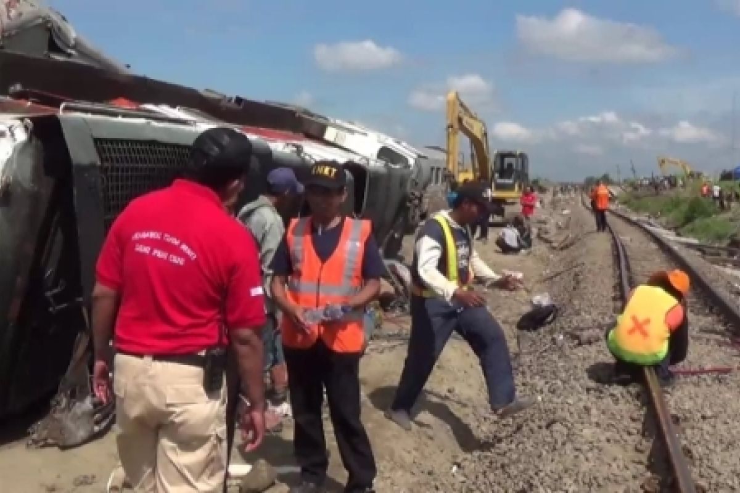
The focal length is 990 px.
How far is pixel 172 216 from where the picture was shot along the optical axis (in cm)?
347

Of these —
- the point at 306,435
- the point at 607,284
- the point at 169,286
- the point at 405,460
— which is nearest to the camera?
the point at 169,286

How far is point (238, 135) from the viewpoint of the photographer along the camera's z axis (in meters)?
3.72

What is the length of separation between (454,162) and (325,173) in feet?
73.7

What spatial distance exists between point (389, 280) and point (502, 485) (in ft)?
19.2

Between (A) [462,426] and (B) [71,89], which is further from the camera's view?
(B) [71,89]

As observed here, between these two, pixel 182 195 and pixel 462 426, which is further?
pixel 462 426

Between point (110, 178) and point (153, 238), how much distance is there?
2.56 metres

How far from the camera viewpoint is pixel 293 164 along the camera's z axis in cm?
917

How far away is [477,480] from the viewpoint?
6195 mm

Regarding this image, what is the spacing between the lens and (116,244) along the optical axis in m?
3.57

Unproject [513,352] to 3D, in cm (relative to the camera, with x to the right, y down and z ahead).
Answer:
(159, 117, 1090)

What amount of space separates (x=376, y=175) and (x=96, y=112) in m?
6.11

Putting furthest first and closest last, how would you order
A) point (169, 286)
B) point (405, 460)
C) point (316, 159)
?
point (316, 159)
point (405, 460)
point (169, 286)

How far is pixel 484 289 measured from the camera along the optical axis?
50.9ft

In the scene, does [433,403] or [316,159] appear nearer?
[433,403]

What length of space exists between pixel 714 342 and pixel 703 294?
4.70 metres

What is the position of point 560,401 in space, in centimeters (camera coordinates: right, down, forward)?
(152, 123, 787)

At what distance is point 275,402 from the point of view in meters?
6.77

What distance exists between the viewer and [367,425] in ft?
23.2

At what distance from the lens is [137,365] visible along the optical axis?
352cm

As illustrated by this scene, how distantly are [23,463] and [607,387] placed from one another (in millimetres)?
4800

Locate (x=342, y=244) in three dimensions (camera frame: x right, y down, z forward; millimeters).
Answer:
(-142, -11, 5117)
